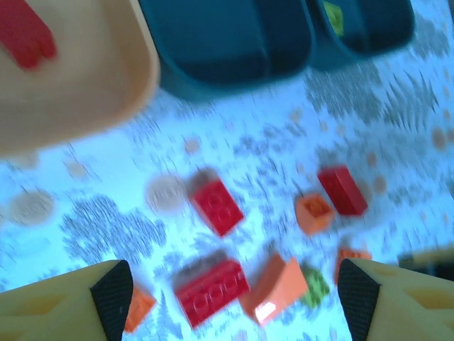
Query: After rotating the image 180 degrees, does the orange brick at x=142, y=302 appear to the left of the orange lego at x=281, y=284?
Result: no
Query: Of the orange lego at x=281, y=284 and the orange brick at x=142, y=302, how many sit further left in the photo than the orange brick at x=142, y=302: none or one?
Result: none
